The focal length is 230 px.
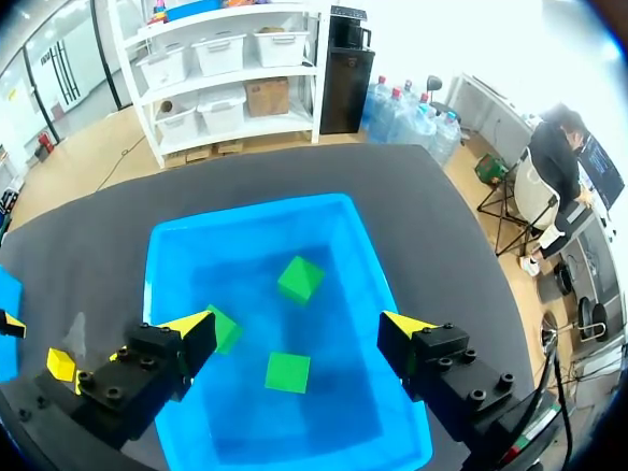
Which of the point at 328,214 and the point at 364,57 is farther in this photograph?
the point at 364,57

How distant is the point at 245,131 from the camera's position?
130.7 centimetres

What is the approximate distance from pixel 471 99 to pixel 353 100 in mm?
1407

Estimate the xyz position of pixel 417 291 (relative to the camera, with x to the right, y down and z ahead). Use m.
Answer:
(0.112, 0.060, 0.221)

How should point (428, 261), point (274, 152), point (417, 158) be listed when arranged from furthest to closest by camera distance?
1. point (417, 158)
2. point (274, 152)
3. point (428, 261)

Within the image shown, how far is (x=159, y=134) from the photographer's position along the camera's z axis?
116.3cm

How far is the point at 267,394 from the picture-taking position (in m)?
0.157

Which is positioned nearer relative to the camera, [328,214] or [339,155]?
[328,214]

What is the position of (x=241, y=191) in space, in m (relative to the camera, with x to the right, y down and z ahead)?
(-0.093, -0.056, 0.278)

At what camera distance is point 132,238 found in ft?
0.745

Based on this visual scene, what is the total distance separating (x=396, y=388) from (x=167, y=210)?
0.315 meters

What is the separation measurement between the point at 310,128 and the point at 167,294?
1492mm

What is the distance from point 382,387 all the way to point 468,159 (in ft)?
6.903

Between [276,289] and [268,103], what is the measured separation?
4.858ft

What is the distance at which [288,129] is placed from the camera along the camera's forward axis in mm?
1389

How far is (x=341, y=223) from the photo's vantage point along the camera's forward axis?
0.193 m

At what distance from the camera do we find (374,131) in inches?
58.85

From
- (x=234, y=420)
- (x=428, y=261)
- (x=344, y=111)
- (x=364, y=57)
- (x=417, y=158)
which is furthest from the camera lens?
(x=344, y=111)

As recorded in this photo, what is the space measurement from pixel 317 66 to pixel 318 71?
0.036m

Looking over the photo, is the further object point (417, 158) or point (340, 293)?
point (417, 158)

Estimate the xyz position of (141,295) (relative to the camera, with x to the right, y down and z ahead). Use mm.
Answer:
(-189, 66, 191)

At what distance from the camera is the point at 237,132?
129.5 cm

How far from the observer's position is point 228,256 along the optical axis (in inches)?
8.05
